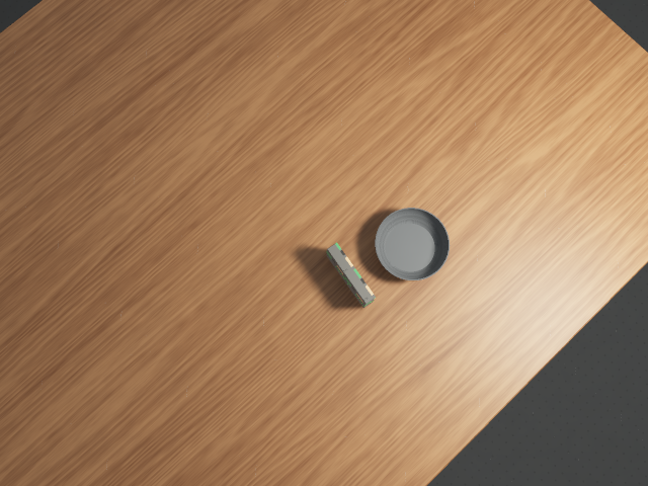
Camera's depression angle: 78°
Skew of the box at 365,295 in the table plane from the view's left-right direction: 55°
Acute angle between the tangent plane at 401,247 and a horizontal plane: 0°
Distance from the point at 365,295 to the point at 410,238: 0.133 m
